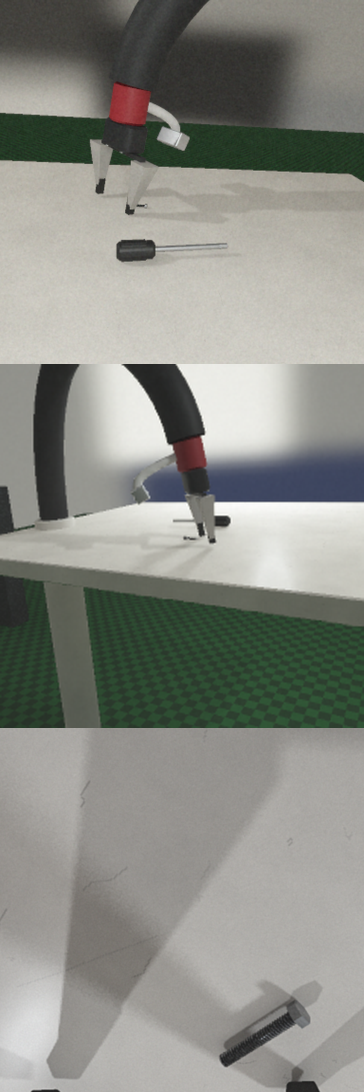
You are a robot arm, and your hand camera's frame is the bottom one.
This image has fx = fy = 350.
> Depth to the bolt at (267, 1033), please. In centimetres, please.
The camera is 9.5 centimetres from the bolt at (267, 1033).
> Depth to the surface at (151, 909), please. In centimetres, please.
The camera is 8.3 centimetres from the surface at (151, 909).
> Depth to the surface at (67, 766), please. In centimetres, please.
The camera is 6.9 centimetres from the surface at (67, 766).
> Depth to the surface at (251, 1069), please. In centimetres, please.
The camera is 10.8 centimetres from the surface at (251, 1069).
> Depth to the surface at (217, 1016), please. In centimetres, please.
The camera is 9.8 centimetres from the surface at (217, 1016).
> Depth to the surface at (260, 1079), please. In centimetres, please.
The camera is 10.9 centimetres from the surface at (260, 1079).
